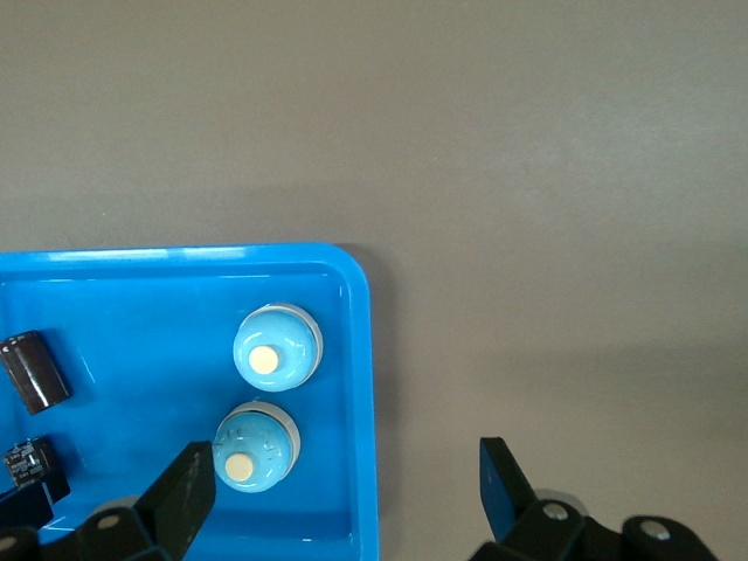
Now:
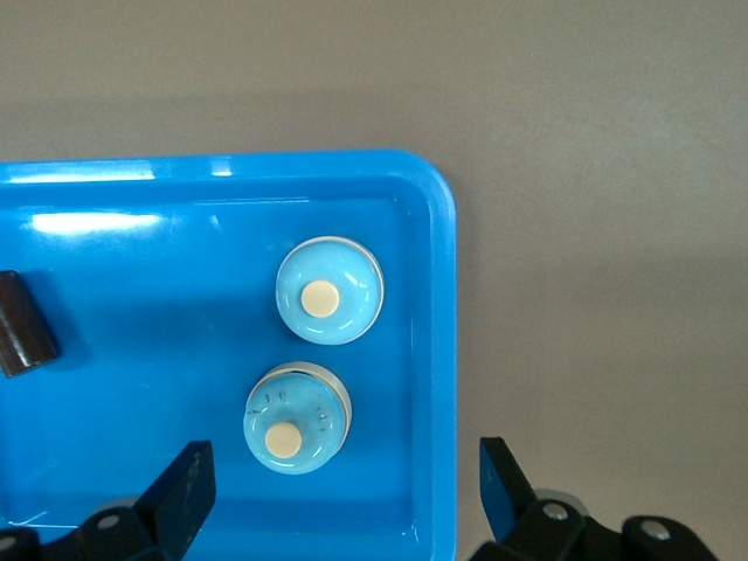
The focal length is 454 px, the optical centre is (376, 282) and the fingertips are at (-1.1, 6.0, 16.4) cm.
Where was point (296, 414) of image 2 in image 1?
[248, 447]
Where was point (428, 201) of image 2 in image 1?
[347, 281]
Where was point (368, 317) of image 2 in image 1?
[308, 367]
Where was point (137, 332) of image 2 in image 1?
[131, 379]
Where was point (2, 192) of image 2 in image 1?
[27, 272]
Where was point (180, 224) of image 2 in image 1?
[162, 296]
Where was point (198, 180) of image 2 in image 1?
[174, 264]
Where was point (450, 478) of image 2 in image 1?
[371, 497]
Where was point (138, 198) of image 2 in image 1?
[131, 274]
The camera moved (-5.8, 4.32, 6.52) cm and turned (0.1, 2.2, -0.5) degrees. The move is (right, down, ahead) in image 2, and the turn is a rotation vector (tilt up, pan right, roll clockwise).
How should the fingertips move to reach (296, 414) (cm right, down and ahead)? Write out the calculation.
Same point in image 1: (248, 447)
Lens distortion: small
Corrected for the turn = (248, 447) rotated by (-0.1, -2.2, 0.5) degrees = (227, 449)
Shift in x = 227 - 296 = -69 px
Pixels from centre = 227 - 376 = -149 px
Depth = (focal length * move right - pixels from centre * move ahead) / shift = (454 * (-5.8) - (-149) * 6.52) / (-69) = (-2633.2 - (-971.48)) / (-69) = -1661.72 / (-69) = 24.1 cm
Right of the camera = (x - centre x) * depth / focal length = (296 - 376) * 24.1 / 454 = -4.2 cm
Down from the camera = (y - centre y) * depth / focal length = (414 - 282) * 24.1 / 454 = 7.0 cm
Offset = (right, down, depth) - fingertips = (-4.2, 7.0, 24.1) - (-1.1, 6.0, 16.4) = (-3.1, 1.0, 7.7) cm
Between the fingers? no
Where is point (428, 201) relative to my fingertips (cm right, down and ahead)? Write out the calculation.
Same point in image 1: (347, 281)
Lens distortion: small
Corrected for the turn = (347, 281) rotated by (-0.1, -2.2, 0.5) degrees = (329, 281)
Shift in x = 329 - 428 = -99 px
Pixels from centre = 329 - 376 = -47 px
Depth = (focal length * move right - pixels from centre * move ahead) / shift = (454 * (-5.8) - (-47) * 6.52) / (-99) = (-2633.2 - (-306.44)) / (-99) = -2326.76 / (-99) = 23.5 cm
Right of the camera = (x - centre x) * depth / focal length = (428 - 376) * 23.5 / 454 = 2.7 cm
Down from the camera = (y - centre y) * depth / focal length = (201 - 282) * 23.5 / 454 = -4.2 cm
Offset = (right, down, depth) - fingertips = (2.7, -4.2, 23.5) - (-1.1, 6.0, 16.4) = (3.8, -10.2, 7.1) cm
Between the fingers? no
